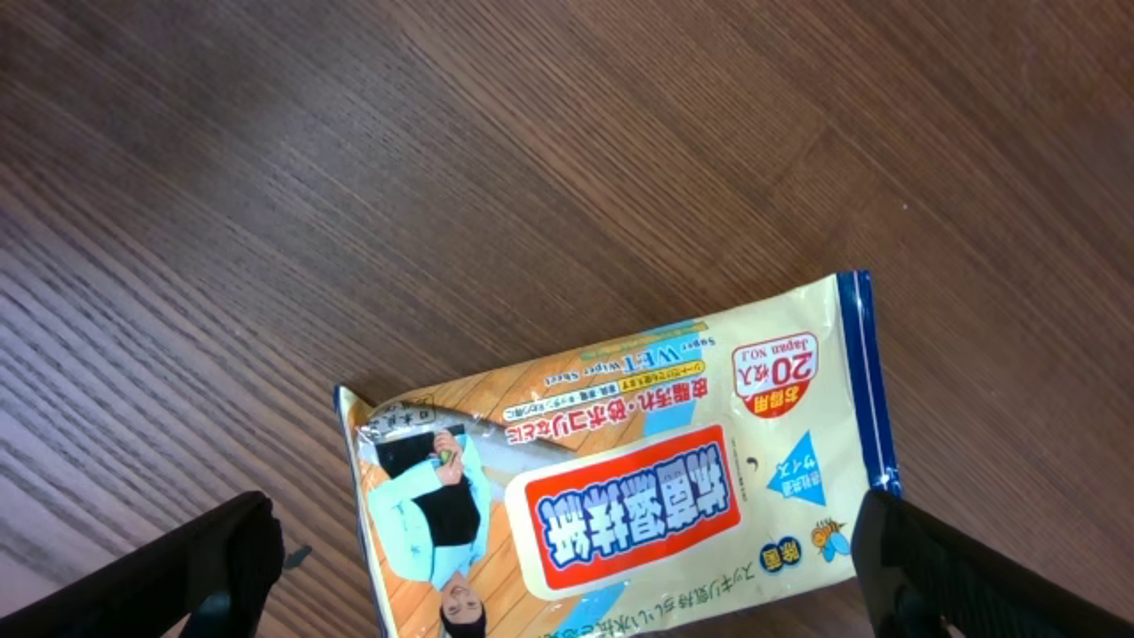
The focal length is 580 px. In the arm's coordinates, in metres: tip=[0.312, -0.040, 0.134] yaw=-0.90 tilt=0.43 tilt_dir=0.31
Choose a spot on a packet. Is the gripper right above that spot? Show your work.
Packet: pixel (612, 488)
Going straight down, the gripper lands at: (512, 394)
Offset right in the image ≈ 0.037 m
Offset up in the image ≈ -0.035 m
Image right, in the arm's axes = (cos(yaw), sin(yaw)) = (cos(-0.90), sin(-0.90)) = (0.622, -0.783)
Image up, in the arm's axes = (-sin(yaw), cos(yaw)) = (0.783, 0.622)
Move = offset right × image right + offset up × image up = 0.037 × (0.622, -0.783) + (-0.035) × (0.783, 0.622) = (-0.004, -0.051) m
Goal = tip + move = (0.312, -0.040) + (-0.004, -0.051) = (0.308, -0.091) m
Length of the move = √((-0.004)² + (-0.051)²) = 0.051 m
Lined up (within 0.02 m)? 0.051 ≥ 0.02, so no
